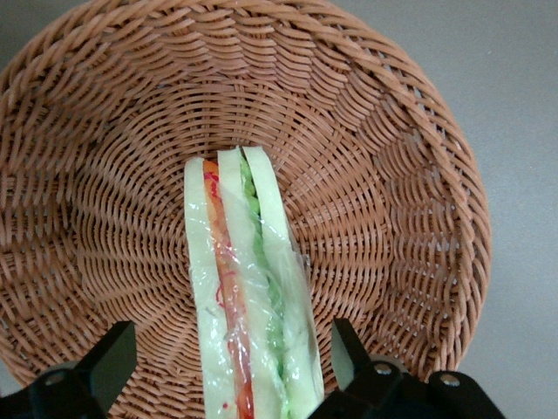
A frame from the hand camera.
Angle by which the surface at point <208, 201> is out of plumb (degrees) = 57
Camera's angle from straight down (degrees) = 13
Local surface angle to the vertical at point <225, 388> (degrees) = 80
